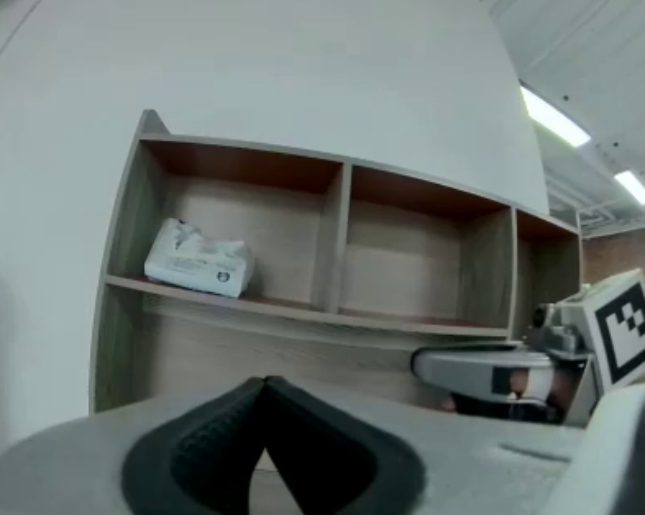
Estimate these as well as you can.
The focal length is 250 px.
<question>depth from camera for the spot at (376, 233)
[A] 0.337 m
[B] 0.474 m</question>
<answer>B</answer>
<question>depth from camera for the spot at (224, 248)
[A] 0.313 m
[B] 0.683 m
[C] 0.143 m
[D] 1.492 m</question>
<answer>A</answer>
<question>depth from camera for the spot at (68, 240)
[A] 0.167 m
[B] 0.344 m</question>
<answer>B</answer>
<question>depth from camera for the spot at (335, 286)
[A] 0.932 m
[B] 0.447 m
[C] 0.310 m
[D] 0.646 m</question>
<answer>C</answer>
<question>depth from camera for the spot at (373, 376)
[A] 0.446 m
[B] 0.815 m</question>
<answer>A</answer>
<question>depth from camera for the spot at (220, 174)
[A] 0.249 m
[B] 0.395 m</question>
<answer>B</answer>
